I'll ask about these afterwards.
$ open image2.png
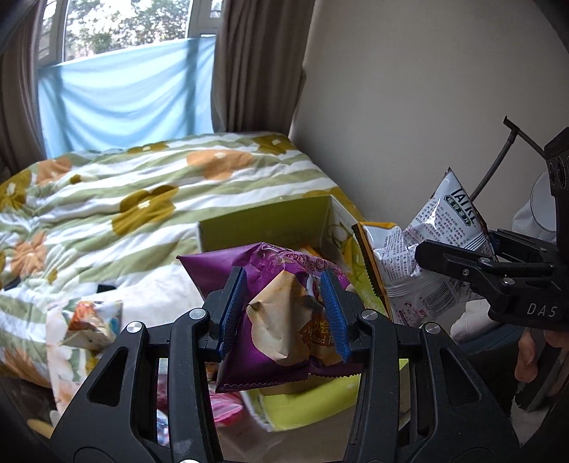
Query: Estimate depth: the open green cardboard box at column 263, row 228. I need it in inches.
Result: 16.0 inches
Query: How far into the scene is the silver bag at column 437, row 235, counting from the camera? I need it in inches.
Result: 5.3 inches
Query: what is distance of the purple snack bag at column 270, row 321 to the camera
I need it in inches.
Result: 3.8 inches
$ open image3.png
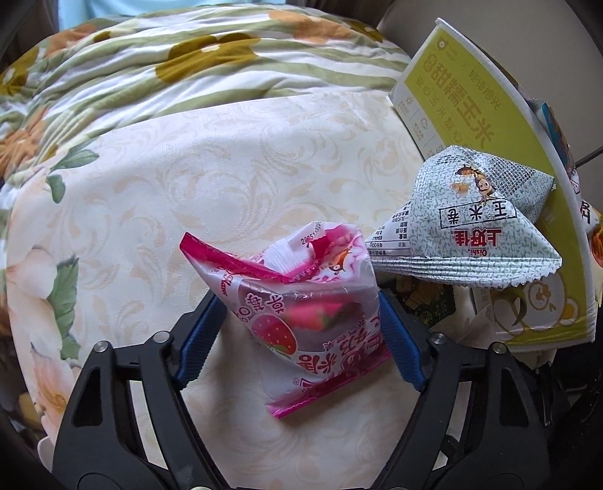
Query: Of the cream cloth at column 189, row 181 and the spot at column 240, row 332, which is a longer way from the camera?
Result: The cream cloth at column 189, row 181
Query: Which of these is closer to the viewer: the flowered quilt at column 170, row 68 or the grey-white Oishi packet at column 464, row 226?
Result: The grey-white Oishi packet
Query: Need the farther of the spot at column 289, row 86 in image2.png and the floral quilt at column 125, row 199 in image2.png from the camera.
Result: The spot at column 289, row 86 in image2.png
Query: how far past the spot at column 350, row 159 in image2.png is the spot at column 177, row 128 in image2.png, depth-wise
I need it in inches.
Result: 9.6 inches
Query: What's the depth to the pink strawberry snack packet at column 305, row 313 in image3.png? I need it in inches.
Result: 3.7 inches
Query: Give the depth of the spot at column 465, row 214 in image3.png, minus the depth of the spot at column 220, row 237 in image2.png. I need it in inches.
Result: -11.0 inches
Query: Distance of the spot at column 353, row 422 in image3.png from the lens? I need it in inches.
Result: 4.7 inches
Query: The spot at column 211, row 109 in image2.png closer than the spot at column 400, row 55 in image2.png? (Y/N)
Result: N
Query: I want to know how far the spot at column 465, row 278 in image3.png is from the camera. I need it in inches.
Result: 3.1 inches
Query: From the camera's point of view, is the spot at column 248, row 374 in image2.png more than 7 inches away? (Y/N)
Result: N
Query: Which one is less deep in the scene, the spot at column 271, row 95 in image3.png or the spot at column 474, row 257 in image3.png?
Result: The spot at column 474, row 257 in image3.png
